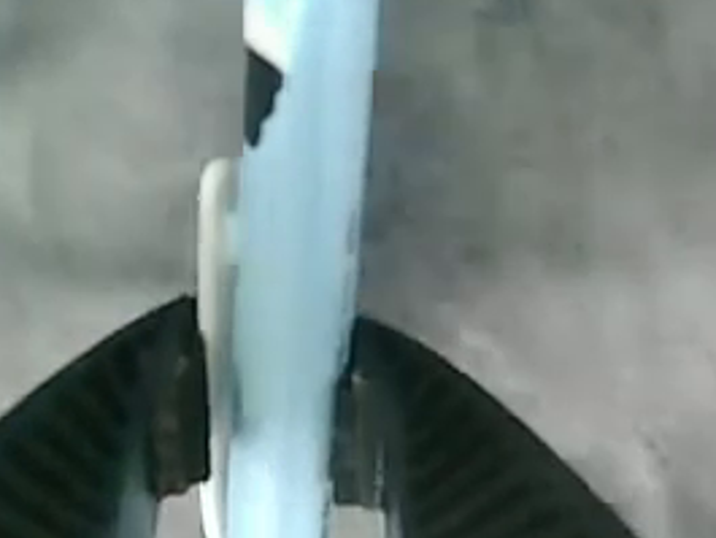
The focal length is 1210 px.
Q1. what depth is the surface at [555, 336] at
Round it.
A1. 13 centimeters

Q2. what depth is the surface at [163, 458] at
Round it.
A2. 11 centimeters

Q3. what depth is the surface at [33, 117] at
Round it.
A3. 12 centimeters

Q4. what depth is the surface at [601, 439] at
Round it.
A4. 14 centimeters

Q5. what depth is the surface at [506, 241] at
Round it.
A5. 13 centimeters

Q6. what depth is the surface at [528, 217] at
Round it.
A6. 13 centimeters

